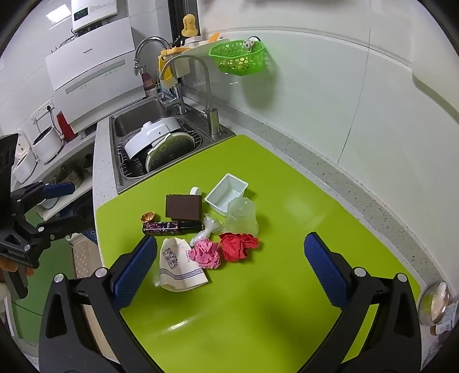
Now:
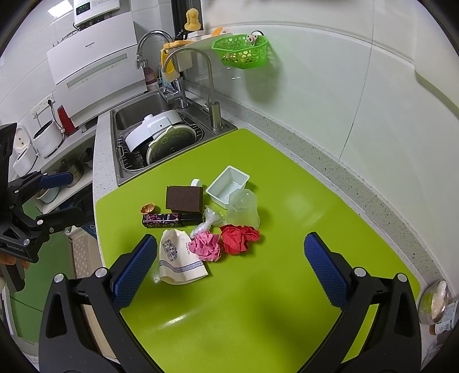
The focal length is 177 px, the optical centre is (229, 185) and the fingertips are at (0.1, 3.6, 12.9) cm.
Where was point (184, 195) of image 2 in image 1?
[183, 203]
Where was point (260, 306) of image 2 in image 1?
[261, 309]
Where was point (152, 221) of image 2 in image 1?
[152, 230]
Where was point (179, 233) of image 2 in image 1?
[179, 242]
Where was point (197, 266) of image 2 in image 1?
[197, 274]
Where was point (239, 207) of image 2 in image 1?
[238, 215]
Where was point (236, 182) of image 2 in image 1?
[235, 190]
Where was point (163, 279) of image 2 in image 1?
[163, 287]
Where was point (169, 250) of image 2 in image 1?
[170, 258]
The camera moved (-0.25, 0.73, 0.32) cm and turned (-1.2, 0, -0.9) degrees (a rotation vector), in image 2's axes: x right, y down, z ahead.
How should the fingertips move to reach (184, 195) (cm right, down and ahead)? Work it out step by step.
Same point in image 1: (183, 203)
Lens distortion: small
Corrected for the turn = (183, 203) rotated by (1.2, 0, 0.9) degrees = (183, 199)
Parallax in y = 199 − 195 = 4 px, too small to triangulate
Depth ≈ 33.4 cm
Right of the camera ≈ -8.8 cm
Down from the camera ≈ 1.9 cm
Offset = (right, down, depth) − fingertips = (-8.8, 1.9, 33.4) − (0.1, 3.6, 12.9) = (-8.9, -1.7, 20.5) cm
Would closing now pinch that exact spot? no
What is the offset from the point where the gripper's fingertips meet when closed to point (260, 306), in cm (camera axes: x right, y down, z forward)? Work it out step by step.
Same point in image 1: (261, 309)
Lens distortion: too large to triangulate
Depth ≈ 22.8 cm
Right of the camera ≈ 4.8 cm
Down from the camera ≈ 19.0 cm
Offset = (right, down, depth) − fingertips = (4.8, 19.0, 22.8) − (0.1, 3.6, 12.9) = (4.7, 15.4, 9.9) cm
Would closing now pinch that exact spot? no
